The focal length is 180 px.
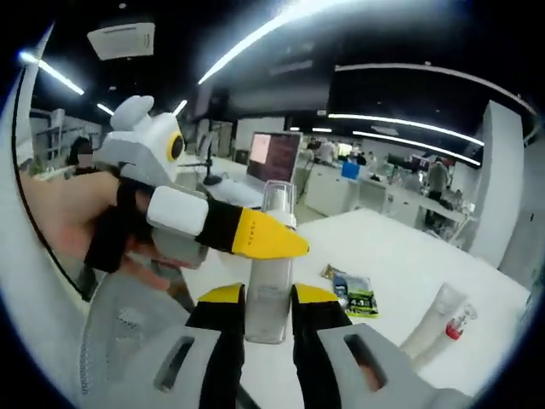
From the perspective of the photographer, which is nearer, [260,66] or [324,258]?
[324,258]

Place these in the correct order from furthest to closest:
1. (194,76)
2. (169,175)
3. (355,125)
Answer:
(355,125)
(194,76)
(169,175)

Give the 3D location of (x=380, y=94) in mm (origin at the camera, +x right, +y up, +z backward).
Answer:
(2349, 2361, -2766)

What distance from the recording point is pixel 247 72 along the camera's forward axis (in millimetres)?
707

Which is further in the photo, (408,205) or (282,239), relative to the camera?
(408,205)

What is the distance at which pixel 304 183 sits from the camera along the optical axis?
3545 millimetres

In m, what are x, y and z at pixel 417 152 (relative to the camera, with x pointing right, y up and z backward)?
(4.287, 1.513, -3.764)

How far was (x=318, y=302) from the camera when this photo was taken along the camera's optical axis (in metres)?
0.082

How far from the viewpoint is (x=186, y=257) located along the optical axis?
0.102 metres

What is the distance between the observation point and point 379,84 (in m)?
2.450

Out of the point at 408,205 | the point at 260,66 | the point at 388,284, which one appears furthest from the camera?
the point at 408,205

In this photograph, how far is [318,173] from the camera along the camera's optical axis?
2956 millimetres

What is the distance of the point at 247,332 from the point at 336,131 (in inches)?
241.17

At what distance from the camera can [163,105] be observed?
3478mm

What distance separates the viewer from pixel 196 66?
2.258 metres

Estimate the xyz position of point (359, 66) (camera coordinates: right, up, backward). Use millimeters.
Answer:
(1420, 2194, -1945)

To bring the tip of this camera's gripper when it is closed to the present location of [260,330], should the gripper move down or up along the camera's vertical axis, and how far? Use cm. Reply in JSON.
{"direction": "down", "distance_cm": 1.9}

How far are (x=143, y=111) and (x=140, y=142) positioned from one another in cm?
3.7

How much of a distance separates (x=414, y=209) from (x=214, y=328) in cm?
250.9

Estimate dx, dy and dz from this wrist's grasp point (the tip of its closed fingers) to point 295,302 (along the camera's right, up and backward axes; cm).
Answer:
(0.3, 0.3, 4.0)

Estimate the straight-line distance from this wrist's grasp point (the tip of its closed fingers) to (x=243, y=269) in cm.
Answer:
36.7

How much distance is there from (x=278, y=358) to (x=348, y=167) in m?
2.895

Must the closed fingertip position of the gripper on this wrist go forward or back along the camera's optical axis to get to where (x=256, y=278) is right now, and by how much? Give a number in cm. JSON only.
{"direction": "back", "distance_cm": 2.7}

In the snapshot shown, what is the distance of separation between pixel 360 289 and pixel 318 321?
43.8cm

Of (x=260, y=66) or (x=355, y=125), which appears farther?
(x=355, y=125)

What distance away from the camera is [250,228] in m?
0.102

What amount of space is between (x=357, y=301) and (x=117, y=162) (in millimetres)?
498
